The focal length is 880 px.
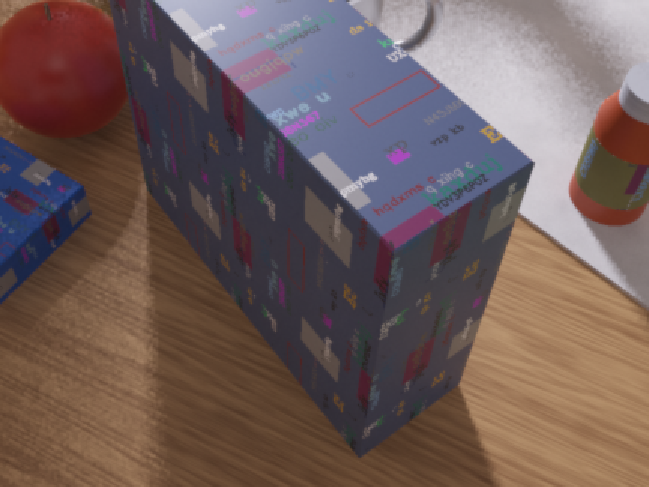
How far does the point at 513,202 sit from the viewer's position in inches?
12.10

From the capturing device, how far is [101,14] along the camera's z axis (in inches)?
18.89

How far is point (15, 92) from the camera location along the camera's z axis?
1.512 ft

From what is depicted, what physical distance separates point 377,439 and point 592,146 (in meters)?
0.19

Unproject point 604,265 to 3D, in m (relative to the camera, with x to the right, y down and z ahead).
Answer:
(0.147, 0.011, 0.472)

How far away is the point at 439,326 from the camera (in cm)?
35.2

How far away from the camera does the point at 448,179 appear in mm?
289

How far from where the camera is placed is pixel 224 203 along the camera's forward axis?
38.7cm

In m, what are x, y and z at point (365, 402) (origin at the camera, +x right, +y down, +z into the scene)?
(0.017, 0.063, 0.364)

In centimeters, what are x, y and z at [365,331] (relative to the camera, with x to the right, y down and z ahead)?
(1.5, 3.2, 32.5)

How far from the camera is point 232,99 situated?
318mm

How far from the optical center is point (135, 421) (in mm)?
417

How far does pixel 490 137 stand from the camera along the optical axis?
30.0 cm
